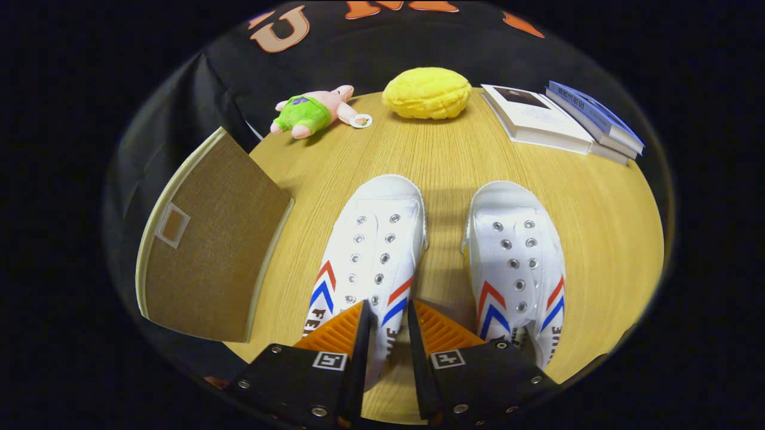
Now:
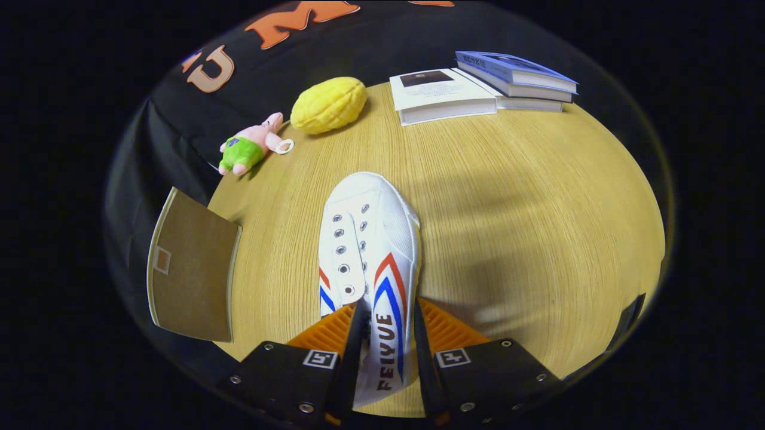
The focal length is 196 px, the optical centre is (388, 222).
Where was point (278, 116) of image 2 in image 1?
[349, 89]
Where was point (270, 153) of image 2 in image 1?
[337, 123]
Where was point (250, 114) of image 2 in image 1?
[307, 84]
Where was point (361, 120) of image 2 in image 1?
[461, 120]
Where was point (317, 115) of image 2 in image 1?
[424, 99]
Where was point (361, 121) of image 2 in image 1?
[460, 120]
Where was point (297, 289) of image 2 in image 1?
hidden
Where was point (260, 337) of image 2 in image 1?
hidden
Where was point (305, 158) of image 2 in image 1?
[396, 140]
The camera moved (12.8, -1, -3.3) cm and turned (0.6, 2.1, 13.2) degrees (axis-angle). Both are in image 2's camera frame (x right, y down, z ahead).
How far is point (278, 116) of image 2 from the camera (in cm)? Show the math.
Match in image 1: (349, 89)
Lens distortion: too large to triangulate
Depth ≈ 49.2 cm
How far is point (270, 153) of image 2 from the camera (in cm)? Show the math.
Match in image 1: (337, 123)
Lens distortion: too large to triangulate
Depth ≈ 42.6 cm
